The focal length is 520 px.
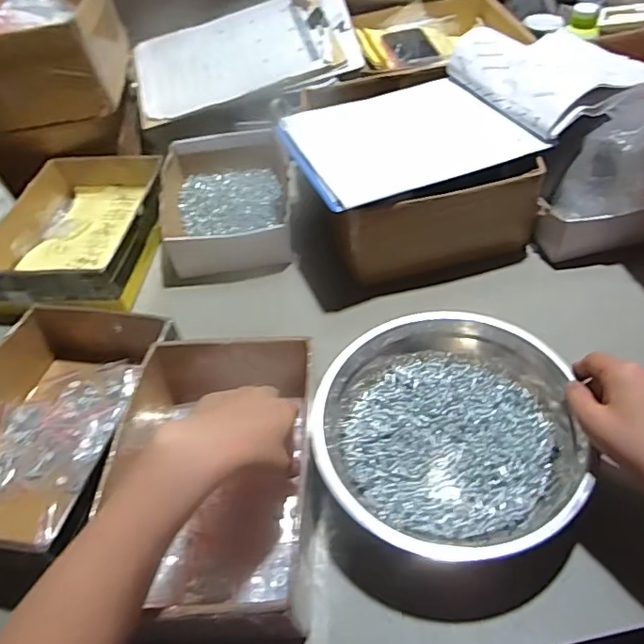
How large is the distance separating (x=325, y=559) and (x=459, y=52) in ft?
2.173

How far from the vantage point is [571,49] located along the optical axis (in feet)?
2.421

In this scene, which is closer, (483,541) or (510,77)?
(483,541)

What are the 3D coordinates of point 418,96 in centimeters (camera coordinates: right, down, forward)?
(13.8, -31.6, 74.2)

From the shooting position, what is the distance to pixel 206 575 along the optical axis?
0.447 meters

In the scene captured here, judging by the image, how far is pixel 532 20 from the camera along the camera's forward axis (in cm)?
86.0

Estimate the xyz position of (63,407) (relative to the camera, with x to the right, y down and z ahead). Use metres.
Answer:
(-0.270, 0.091, 0.575)

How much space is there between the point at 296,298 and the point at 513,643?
1.477ft

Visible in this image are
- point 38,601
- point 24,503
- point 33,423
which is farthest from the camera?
point 33,423

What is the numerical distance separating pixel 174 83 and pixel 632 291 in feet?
2.387

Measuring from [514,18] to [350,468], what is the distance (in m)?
0.819

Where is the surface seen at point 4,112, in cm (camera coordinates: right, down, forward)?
(-41.6, -27.4, 74.3)

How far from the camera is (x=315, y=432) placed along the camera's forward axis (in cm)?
46.4

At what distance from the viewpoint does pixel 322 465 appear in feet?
1.449

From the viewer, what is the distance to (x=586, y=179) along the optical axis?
64.1cm

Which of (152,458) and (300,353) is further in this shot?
(300,353)

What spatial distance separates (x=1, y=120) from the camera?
0.752m

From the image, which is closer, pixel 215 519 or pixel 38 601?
pixel 38 601

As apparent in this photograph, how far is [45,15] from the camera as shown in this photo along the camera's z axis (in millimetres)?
810

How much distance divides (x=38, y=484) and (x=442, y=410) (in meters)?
0.403

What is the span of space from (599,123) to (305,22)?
1.612 feet

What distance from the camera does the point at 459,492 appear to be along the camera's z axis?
474 mm

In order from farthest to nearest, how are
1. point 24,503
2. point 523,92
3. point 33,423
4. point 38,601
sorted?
point 523,92
point 33,423
point 24,503
point 38,601
